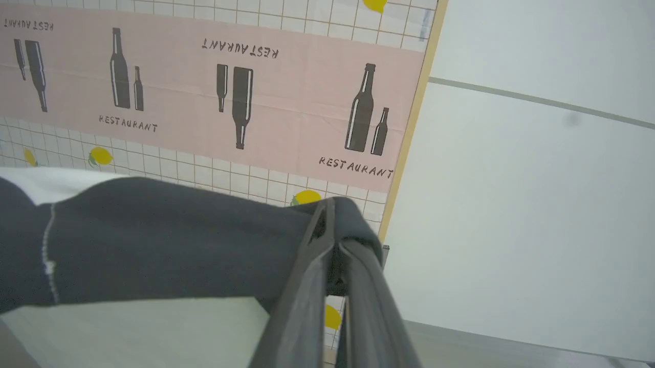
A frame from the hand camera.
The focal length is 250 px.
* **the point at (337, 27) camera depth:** 54 cm.
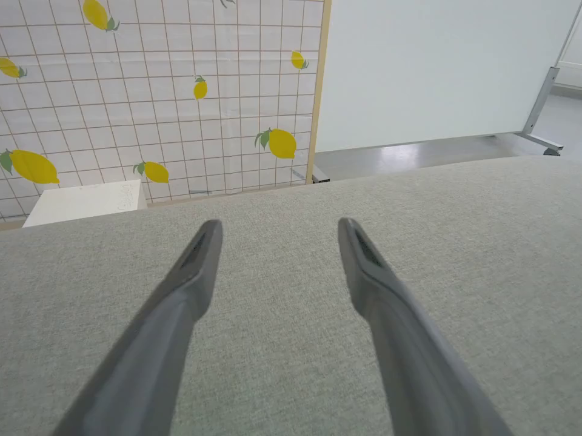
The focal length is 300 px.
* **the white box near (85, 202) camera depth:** 64 cm.
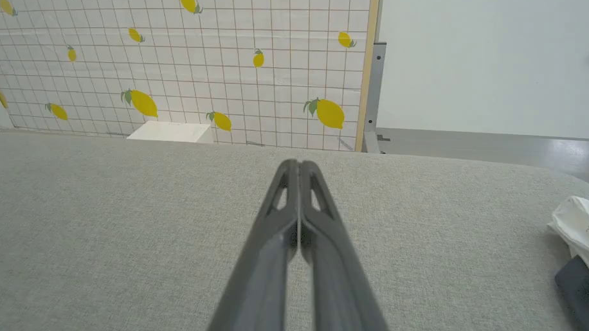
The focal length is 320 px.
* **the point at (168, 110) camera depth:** 101 cm.
